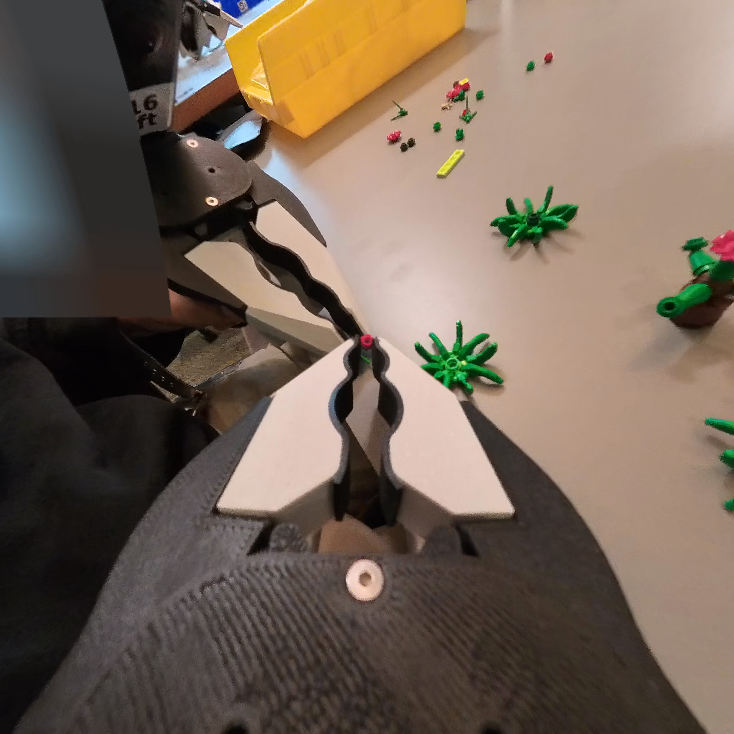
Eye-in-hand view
Depth to the spot at (298, 114), please.
0.390 m
Tell me how far into the scene the spot at (449, 434) sits, measured from the camera.
0.082 m
If I'm looking through this camera, how far away is the spot at (720, 185)?
0.157 m
